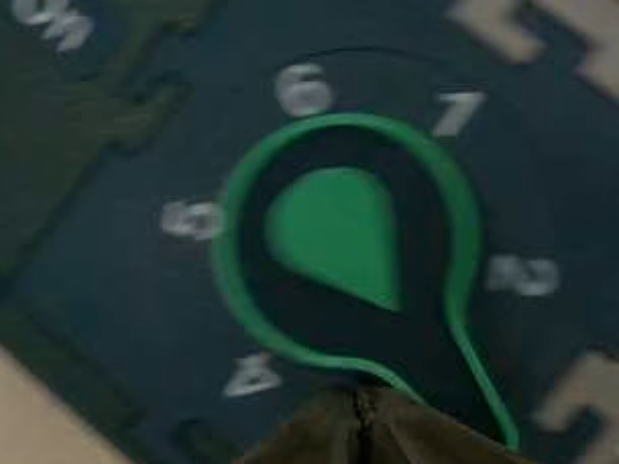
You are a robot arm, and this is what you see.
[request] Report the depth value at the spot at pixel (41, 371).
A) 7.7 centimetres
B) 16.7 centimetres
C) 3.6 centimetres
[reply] B) 16.7 centimetres
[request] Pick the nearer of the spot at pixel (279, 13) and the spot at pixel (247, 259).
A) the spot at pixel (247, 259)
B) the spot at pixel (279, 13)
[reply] A) the spot at pixel (247, 259)
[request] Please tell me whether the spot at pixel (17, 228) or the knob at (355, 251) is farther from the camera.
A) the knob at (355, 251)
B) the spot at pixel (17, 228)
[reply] B) the spot at pixel (17, 228)
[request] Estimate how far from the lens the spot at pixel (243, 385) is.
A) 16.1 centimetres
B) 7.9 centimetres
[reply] A) 16.1 centimetres
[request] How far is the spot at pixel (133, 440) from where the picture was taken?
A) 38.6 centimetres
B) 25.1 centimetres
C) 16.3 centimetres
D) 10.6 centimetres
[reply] C) 16.3 centimetres
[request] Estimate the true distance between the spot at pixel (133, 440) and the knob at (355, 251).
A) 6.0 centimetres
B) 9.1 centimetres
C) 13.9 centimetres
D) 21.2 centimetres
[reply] A) 6.0 centimetres
